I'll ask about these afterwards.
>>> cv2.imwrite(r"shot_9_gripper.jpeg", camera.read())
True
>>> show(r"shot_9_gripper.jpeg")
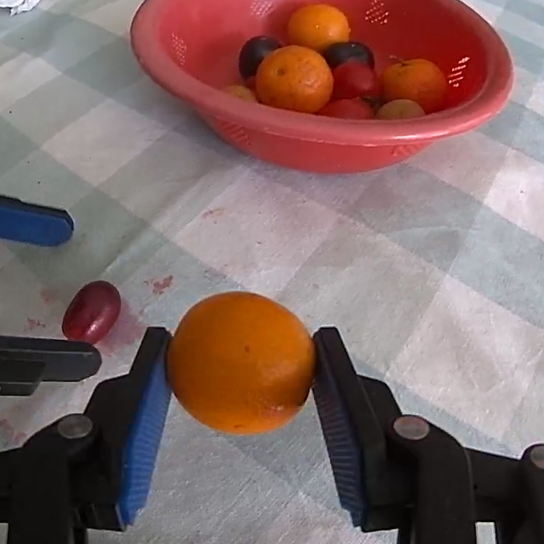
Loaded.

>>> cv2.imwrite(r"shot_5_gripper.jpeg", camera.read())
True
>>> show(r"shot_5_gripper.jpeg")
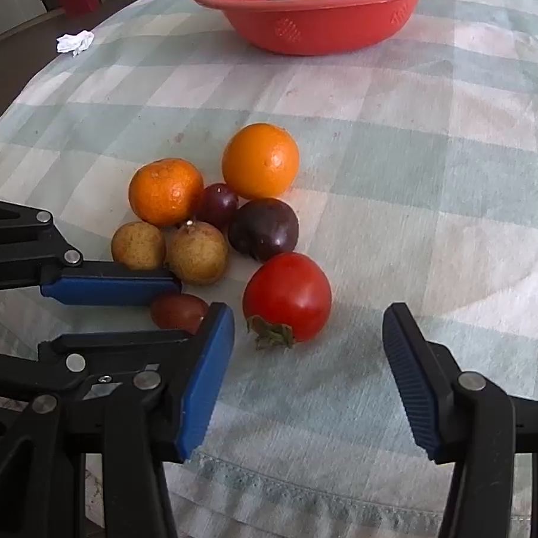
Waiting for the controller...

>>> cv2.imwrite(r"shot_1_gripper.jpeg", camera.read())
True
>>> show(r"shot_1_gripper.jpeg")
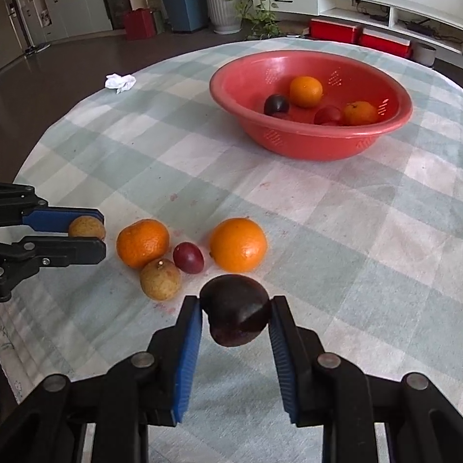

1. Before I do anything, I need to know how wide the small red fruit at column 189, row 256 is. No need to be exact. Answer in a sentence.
The small red fruit at column 189, row 256 is approximately 2 cm in width.
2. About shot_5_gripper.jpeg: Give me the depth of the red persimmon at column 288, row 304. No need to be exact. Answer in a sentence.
Along the camera's viewing axis, the red persimmon at column 288, row 304 is 12 cm out.
